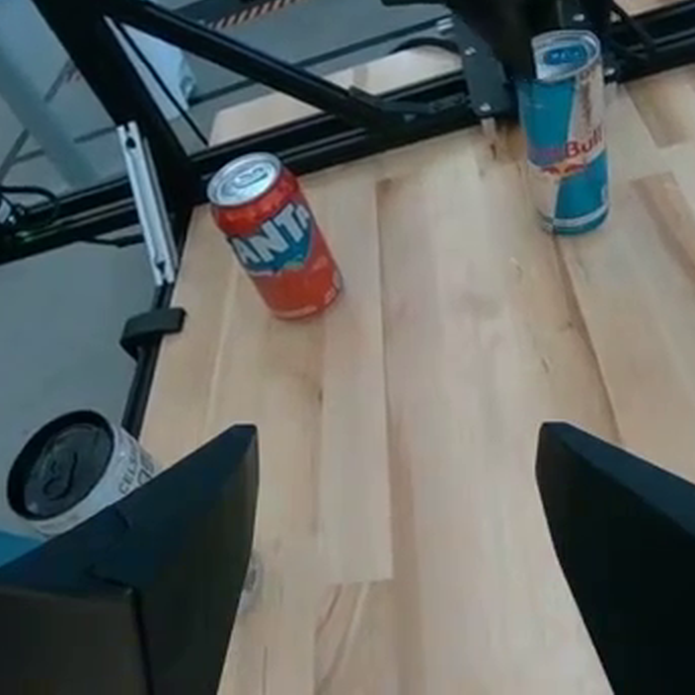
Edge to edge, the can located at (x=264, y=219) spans 6cm.
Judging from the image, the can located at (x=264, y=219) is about 13cm long.
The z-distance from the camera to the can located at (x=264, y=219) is 45cm.
